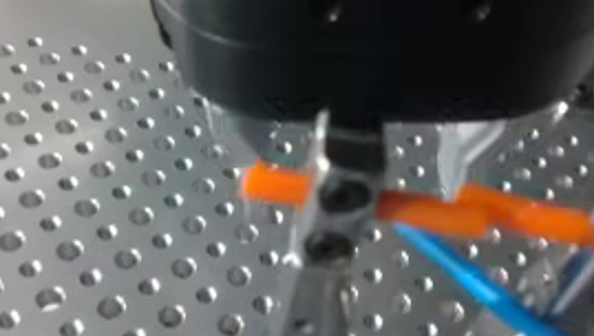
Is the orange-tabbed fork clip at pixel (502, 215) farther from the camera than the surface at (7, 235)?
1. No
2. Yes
1
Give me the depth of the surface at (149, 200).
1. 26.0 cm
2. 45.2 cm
1
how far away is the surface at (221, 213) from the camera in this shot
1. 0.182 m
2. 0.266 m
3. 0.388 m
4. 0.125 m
2
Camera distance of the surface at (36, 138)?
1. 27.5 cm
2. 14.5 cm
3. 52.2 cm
1
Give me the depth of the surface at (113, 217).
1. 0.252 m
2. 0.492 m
1
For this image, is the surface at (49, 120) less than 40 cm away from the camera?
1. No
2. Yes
2
